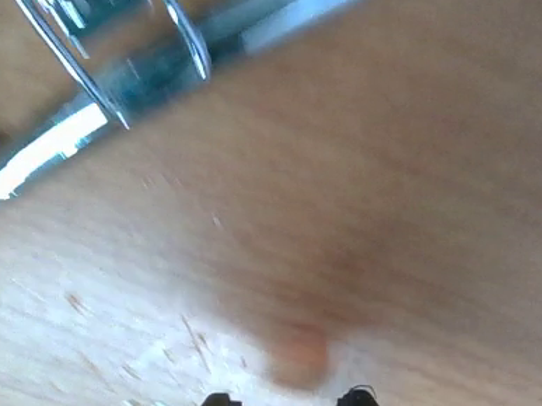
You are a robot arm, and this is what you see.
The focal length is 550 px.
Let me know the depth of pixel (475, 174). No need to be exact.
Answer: 103 mm
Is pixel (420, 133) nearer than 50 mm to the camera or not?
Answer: no
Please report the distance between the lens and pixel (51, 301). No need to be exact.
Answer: 114 mm
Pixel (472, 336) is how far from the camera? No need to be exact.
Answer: 110 mm
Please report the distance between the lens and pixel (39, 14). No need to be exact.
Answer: 96 mm
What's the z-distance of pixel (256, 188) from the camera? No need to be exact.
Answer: 105 mm
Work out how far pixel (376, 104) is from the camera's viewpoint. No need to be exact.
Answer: 101 mm
